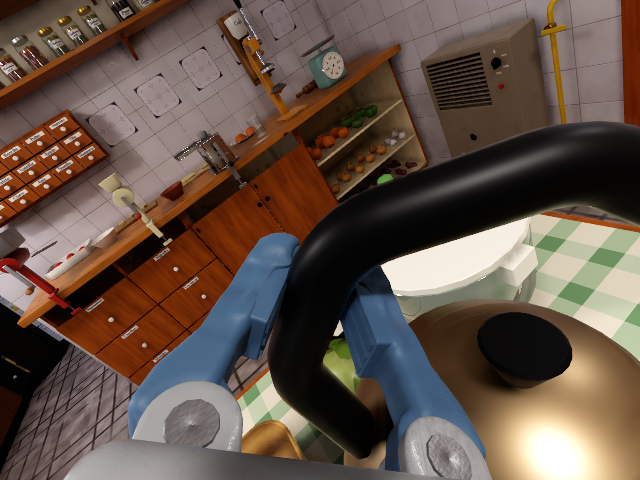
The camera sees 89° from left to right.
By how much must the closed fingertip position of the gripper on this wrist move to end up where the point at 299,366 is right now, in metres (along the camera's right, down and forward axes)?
(-0.005, 0.032, -0.013)

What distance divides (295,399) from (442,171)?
3.72 inches

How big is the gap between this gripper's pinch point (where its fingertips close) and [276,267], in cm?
2.4

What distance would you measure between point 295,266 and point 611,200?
81mm

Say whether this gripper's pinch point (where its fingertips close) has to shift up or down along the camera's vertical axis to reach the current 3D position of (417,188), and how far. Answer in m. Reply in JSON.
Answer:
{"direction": "up", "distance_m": 0.023}

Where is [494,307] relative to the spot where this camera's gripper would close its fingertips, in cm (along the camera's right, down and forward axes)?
(8.9, 2.4, 4.0)

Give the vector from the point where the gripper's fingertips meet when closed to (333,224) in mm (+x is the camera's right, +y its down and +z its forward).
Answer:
(5, -14, -37)

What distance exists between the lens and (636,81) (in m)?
1.150

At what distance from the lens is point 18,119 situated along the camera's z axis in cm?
162.3

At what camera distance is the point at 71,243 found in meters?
1.859

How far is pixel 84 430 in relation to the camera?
6.861 ft

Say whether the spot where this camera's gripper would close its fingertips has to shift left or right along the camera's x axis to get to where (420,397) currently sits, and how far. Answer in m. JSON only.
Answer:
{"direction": "right", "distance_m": 0.026}

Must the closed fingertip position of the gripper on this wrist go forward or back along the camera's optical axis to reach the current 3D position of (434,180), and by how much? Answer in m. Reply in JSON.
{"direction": "back", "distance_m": 0.043}

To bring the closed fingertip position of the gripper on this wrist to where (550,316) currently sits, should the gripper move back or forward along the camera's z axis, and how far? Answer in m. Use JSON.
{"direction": "forward", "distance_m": 0.028}

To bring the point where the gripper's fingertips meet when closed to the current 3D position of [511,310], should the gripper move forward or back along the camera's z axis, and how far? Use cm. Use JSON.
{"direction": "forward", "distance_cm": 3.5}

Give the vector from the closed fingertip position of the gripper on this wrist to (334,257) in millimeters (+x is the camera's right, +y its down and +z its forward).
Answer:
(5, -5, -38)

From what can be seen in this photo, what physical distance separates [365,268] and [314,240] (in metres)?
0.016

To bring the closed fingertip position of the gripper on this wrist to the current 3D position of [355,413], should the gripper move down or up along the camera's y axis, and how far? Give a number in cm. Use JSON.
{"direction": "down", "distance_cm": 6.4}

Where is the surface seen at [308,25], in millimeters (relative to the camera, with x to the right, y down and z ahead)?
(-76, -1425, 2164)

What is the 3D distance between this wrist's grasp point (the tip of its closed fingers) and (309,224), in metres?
1.843
